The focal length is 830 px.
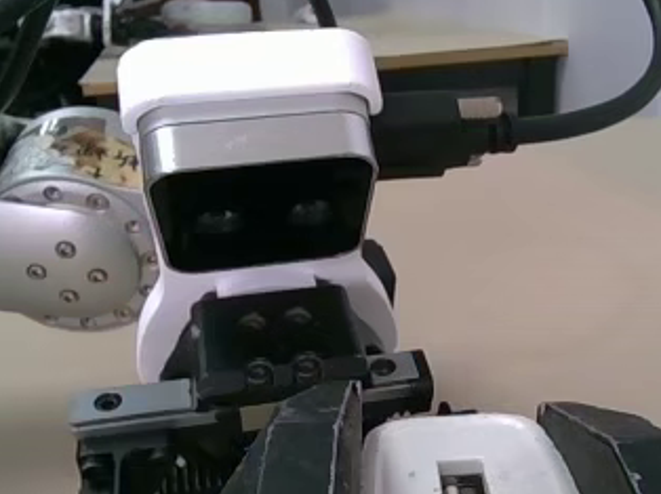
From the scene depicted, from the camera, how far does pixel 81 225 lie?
0.250 m

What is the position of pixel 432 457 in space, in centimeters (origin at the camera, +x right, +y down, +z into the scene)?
(1.1, 2.2, 8.6)

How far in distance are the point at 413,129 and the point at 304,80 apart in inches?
1.43

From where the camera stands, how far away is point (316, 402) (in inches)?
3.47

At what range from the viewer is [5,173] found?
26.3cm

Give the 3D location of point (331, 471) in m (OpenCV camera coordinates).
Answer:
(0.000, 0.020, 0.073)

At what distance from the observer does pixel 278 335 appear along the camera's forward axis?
188 mm

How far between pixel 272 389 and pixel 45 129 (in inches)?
5.57

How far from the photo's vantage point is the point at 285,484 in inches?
2.80

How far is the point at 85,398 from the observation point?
0.176 meters

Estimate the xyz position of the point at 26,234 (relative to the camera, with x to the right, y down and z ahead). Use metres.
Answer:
(-0.089, -0.003, 0.252)

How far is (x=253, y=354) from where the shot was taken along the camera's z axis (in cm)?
18.3

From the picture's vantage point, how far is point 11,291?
0.854 ft

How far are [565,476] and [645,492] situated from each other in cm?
1.5

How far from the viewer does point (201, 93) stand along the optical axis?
152 millimetres

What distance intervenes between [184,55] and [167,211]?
3.0cm
